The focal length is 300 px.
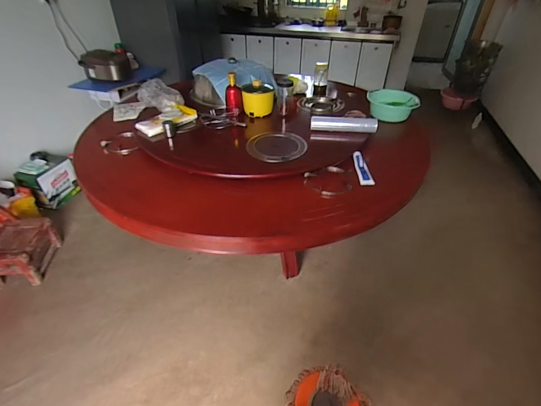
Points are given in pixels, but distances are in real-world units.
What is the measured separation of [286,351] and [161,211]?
0.881 meters

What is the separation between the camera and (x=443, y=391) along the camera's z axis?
4.208 feet

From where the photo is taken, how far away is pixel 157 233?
3.249 ft

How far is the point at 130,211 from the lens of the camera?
99.4 cm

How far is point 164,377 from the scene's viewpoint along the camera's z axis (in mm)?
1316

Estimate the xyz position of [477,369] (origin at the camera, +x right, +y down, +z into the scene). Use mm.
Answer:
(889, 716, 1297)

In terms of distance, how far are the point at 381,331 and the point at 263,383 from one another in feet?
2.050

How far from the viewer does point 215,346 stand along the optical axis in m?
1.389

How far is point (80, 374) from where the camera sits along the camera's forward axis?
131.4 centimetres

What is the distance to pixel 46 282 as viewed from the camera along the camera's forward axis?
5.538ft

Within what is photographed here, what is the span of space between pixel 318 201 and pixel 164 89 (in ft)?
3.170

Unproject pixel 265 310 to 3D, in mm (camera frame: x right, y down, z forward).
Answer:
(-25, 549, 1538)

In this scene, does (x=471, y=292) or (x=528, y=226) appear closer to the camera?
(x=471, y=292)

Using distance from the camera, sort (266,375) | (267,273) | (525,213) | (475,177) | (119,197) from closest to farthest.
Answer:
(119,197) → (266,375) → (267,273) → (525,213) → (475,177)

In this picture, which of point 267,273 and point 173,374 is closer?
point 173,374

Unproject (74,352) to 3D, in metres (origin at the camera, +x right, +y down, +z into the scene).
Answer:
(-0.903, 0.691, 1.392)

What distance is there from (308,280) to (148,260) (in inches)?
36.00

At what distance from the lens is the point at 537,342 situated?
1.293 m

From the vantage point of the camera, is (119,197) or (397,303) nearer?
(119,197)

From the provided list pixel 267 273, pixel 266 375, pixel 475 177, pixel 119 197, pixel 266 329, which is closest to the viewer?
pixel 119 197

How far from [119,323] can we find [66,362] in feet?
0.818

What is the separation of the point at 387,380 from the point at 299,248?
0.830 m

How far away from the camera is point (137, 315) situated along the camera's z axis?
1523 mm
